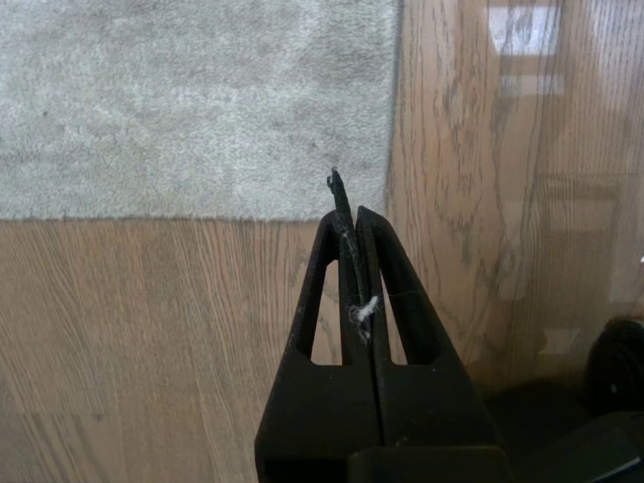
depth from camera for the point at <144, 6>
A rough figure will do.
Seen from the camera, the point at <144, 6> lies at a depth of 41 cm.
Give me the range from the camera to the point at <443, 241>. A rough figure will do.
The estimated depth of the point at <443, 241> from the camera is 50 cm.
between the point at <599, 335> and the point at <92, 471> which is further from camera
Of the point at <599, 335> and the point at <92, 471>, the camera is farther from the point at <92, 471>.
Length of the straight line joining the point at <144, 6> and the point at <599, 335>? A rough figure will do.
The straight-line distance between the point at <144, 6> and the point at <599, 335> is 59 cm.
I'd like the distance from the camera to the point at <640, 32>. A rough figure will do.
From where the picture was taken, the point at <640, 32> is about 42 cm away.
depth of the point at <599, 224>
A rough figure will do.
The estimated depth of the point at <599, 224> from the camera is 49 cm.
